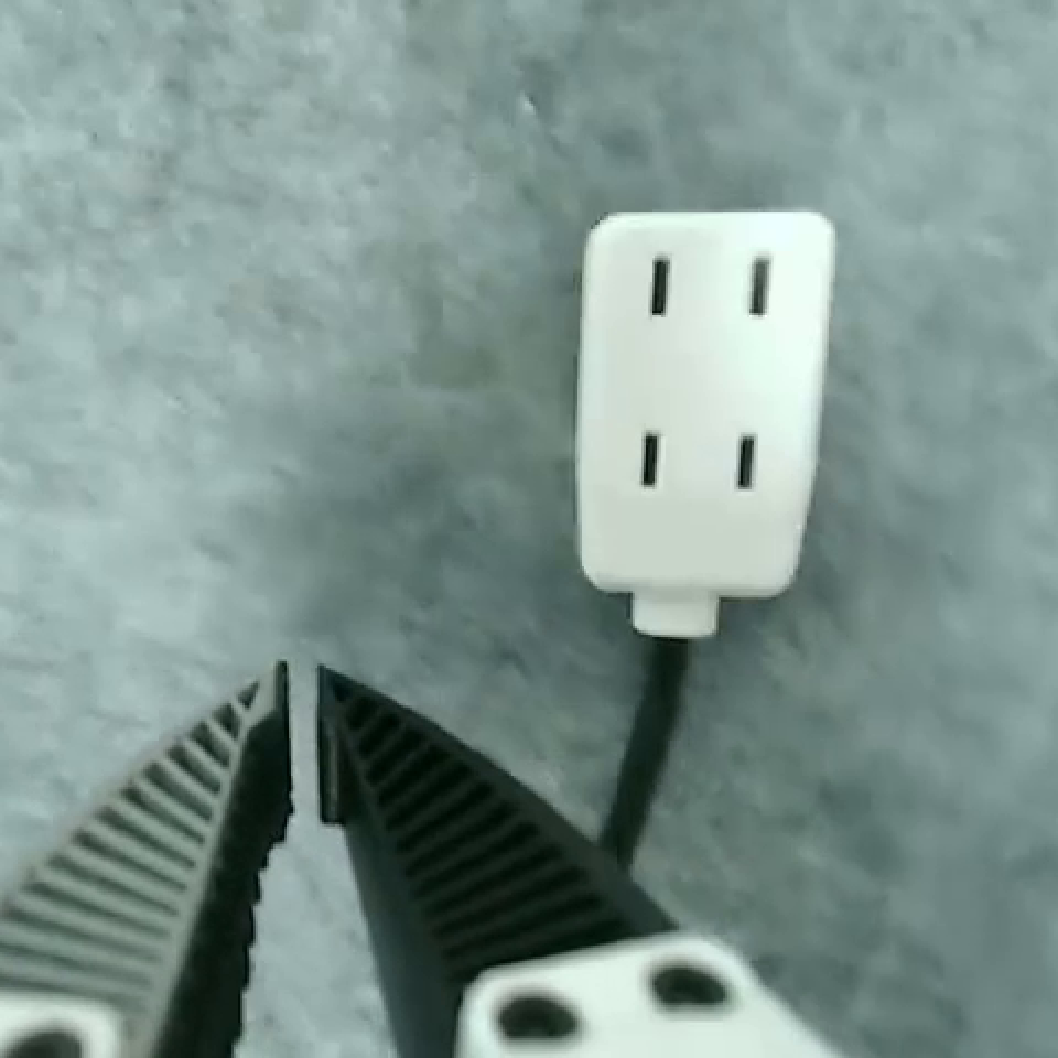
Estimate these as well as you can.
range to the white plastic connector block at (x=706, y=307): 123 mm.
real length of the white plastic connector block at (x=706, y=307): 55 mm.
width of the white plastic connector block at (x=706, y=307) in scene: 30 mm.
